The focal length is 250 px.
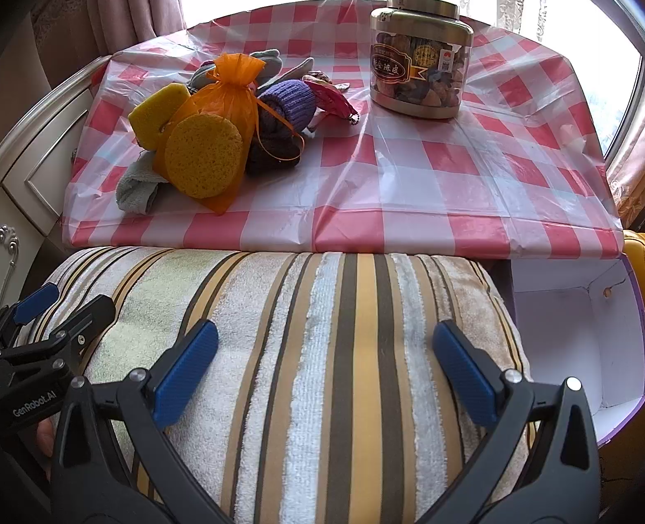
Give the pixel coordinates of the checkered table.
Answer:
[404,186]

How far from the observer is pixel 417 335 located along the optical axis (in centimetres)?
10.8

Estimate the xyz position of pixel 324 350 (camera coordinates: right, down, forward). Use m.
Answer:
(0.001, 0.038, 0.104)

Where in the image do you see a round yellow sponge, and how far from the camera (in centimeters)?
[203,157], 19.2 centimeters

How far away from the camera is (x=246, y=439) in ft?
0.25

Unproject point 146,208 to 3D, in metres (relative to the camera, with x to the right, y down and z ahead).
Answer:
(-0.184, -0.054, 0.214)

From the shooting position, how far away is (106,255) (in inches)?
6.30

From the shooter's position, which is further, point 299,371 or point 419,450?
point 299,371

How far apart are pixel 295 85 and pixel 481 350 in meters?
0.26

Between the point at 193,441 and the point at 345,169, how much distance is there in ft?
0.76

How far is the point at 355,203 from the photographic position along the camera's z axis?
0.663 ft

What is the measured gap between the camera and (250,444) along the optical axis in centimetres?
7.5

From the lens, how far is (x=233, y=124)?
18.3 cm

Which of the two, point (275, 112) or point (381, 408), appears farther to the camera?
point (275, 112)

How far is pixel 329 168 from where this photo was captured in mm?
228

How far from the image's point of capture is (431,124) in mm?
268

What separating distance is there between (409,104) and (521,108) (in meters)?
0.26

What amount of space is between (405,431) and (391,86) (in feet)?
1.12

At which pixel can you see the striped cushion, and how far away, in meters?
[322, 322], 0.113 meters

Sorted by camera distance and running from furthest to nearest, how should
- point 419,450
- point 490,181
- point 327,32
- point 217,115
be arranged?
point 327,32
point 490,181
point 217,115
point 419,450
